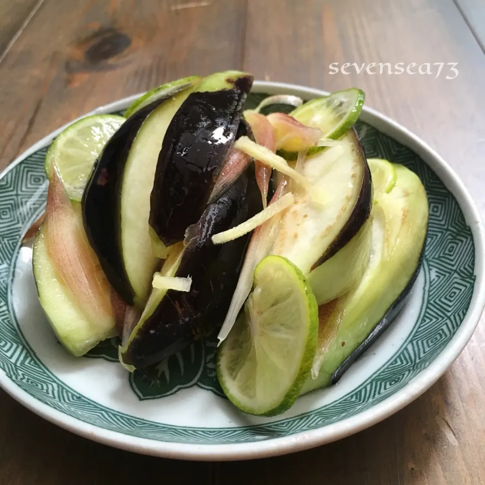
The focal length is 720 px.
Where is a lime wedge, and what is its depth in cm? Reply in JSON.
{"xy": [270, 340], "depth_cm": 20.2}
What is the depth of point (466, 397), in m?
0.221
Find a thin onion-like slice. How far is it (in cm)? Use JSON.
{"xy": [252, 259], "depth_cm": 21.9}
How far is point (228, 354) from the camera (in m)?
0.220
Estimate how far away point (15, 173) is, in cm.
27.3
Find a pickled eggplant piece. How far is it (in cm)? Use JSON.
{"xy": [128, 194], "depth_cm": 22.2}
